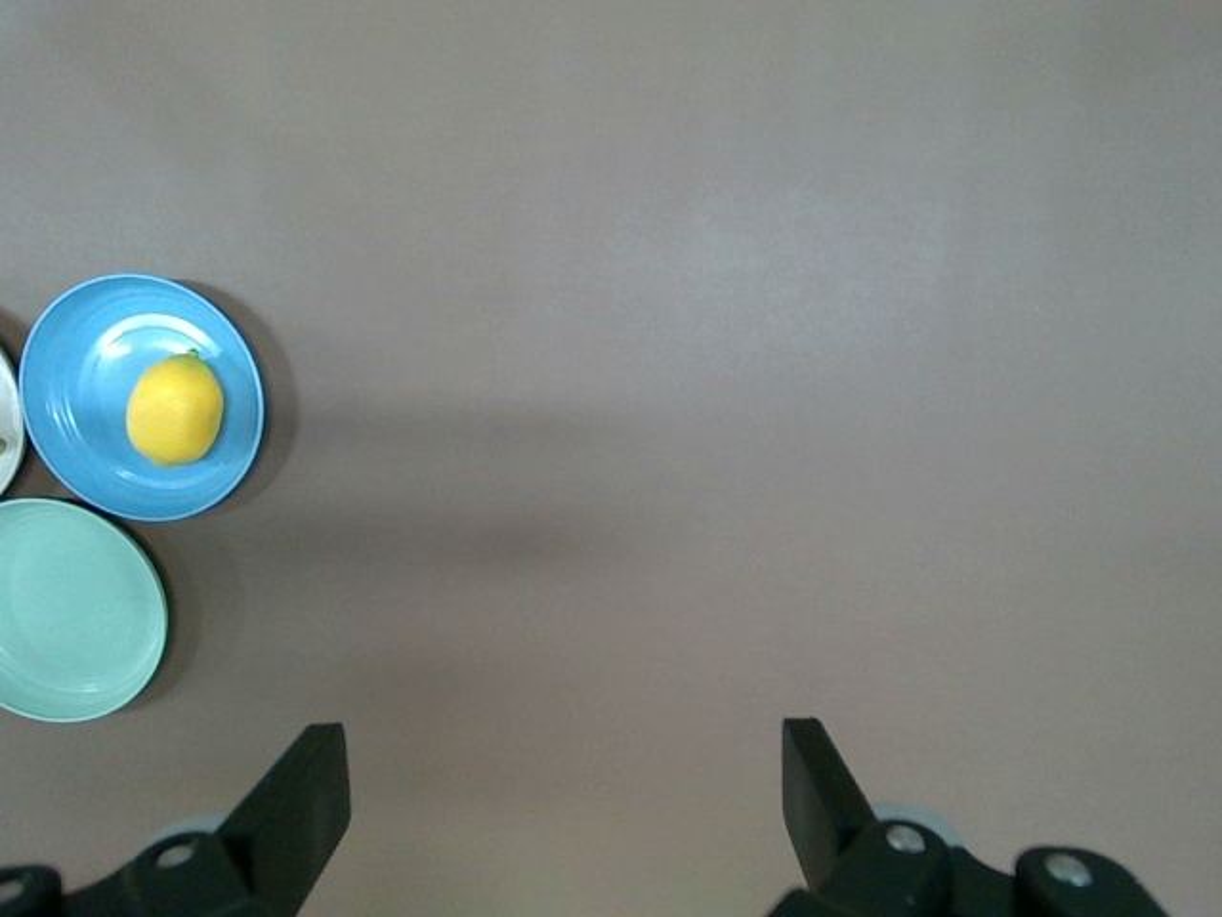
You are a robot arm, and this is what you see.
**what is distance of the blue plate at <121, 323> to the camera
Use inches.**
24 in from the camera.

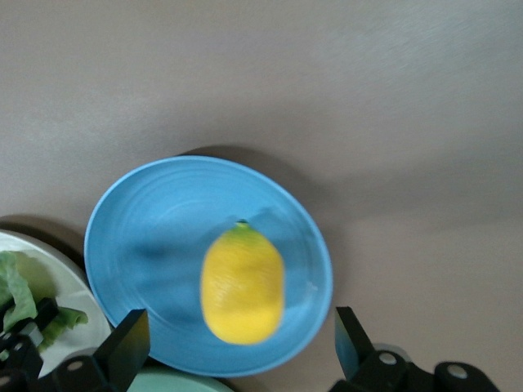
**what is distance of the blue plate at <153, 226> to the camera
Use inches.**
11 in from the camera.

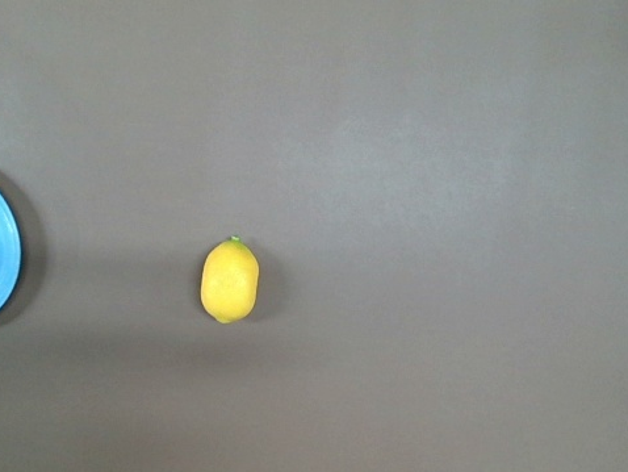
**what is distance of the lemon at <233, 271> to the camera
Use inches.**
20 in from the camera.

